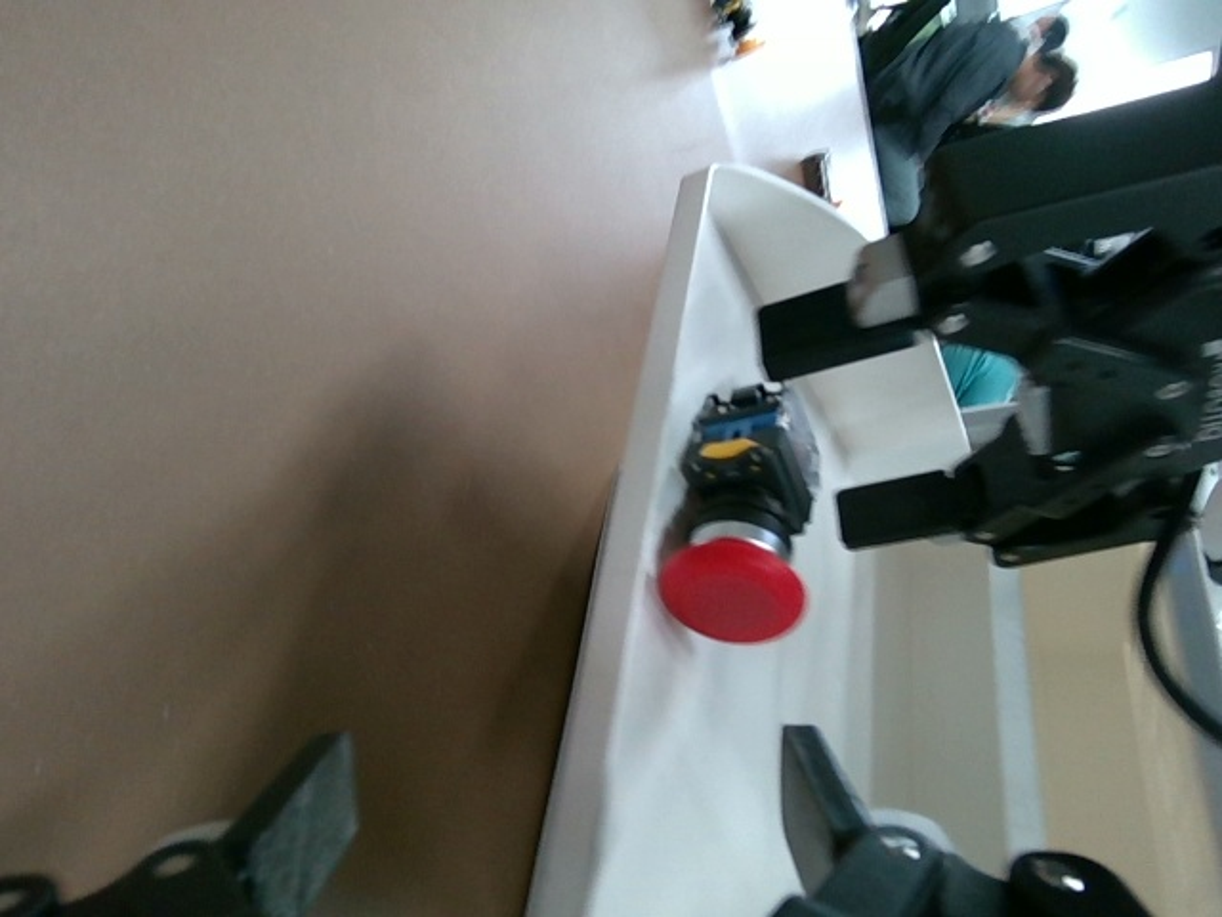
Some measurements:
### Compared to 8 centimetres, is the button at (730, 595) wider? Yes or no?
no

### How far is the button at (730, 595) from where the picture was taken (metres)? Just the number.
0.201

